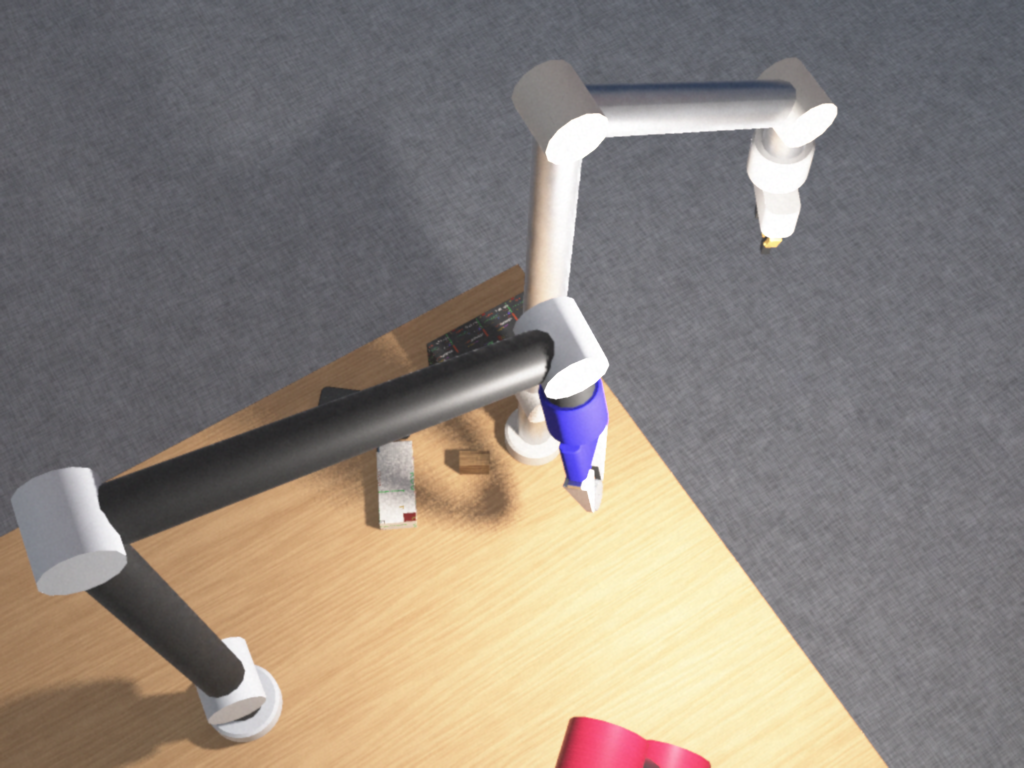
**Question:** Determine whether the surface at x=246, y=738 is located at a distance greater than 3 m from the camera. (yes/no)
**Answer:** no

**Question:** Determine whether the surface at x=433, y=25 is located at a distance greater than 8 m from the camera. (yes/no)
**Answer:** no

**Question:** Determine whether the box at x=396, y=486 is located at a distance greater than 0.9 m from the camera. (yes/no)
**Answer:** yes

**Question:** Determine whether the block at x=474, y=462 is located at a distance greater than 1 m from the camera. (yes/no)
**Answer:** yes

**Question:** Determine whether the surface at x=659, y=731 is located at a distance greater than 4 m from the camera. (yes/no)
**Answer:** no

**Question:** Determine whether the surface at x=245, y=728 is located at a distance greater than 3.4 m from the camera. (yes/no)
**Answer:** no

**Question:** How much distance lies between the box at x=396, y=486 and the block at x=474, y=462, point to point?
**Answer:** Just about 0.11 m.

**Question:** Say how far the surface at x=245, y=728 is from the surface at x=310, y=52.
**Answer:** It's about 2.17 m.

